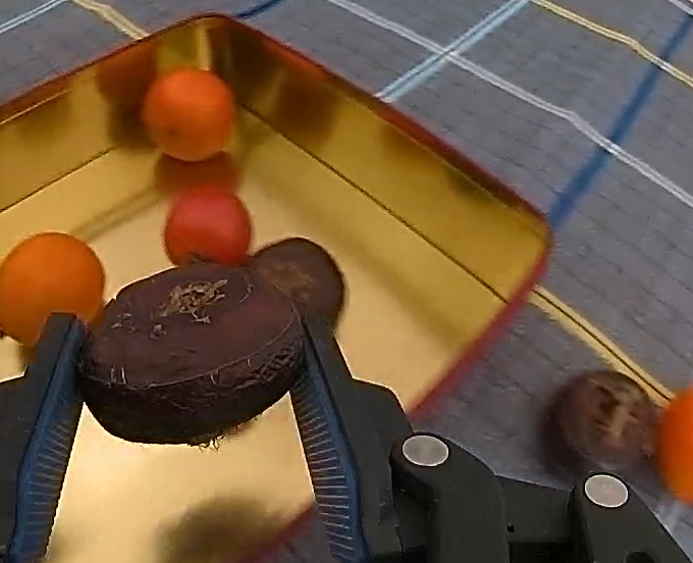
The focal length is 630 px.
Say how far the spot at pixel <317, 86> is from the dark brown round fruit at <193, 338>. Use a full sentence. Answer: The distance separating the spot at pixel <317, 86> and the dark brown round fruit at <193, 338> is roughly 16 centimeters.
i need the depth for the red fruit at <208, 225>
Use a full sentence. Answer: The estimated depth of the red fruit at <208, 225> from the camera is 21 centimeters.
How much farther from the camera is the gold tin at <386, 180> than the dark brown round fruit at <193, 338>? Use a full sentence. Answer: With the dark brown round fruit at <193, 338> set to zero depth, the gold tin at <386, 180> sits at 14 centimeters.
Distance of the spot at pixel <415, 345> from the lens? Use a full sentence. Answer: The spot at pixel <415, 345> lies at roughly 22 centimeters from the camera.
Which one is less deep in the scene, the spot at pixel <427, 1> or the spot at pixel <317, 86>? Use a full sentence. Answer: Between the spot at pixel <317, 86> and the spot at pixel <427, 1>, the nearer to the camera turns out to be the spot at pixel <317, 86>.
Tell me the distance between the gold tin at <386, 180> and the red fruit at <208, 225>. Use a full sentence. Answer: A straight line from the gold tin at <386, 180> to the red fruit at <208, 225> would be 7 centimeters long.
